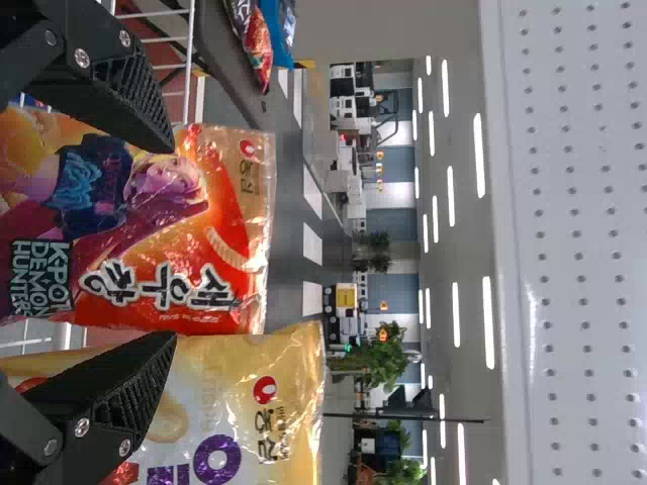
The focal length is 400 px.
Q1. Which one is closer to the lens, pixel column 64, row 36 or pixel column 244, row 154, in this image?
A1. pixel column 64, row 36

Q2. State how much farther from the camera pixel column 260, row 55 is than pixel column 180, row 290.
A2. 103.7cm

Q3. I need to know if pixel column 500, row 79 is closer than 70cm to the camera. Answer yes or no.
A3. yes

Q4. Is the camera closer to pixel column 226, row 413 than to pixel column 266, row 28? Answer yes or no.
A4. yes

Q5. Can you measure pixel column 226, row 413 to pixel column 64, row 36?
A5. 20.8cm

